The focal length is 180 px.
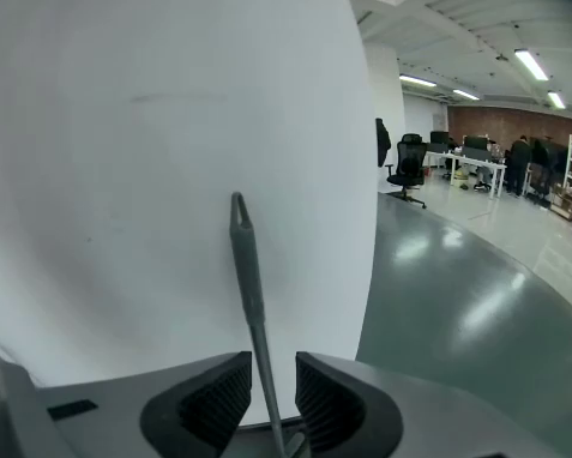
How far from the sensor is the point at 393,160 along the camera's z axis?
308.5 centimetres

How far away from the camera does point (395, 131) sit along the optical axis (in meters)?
2.876

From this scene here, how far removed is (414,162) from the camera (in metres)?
2.802

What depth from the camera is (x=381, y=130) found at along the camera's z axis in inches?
87.42

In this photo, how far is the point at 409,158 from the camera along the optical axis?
2835mm
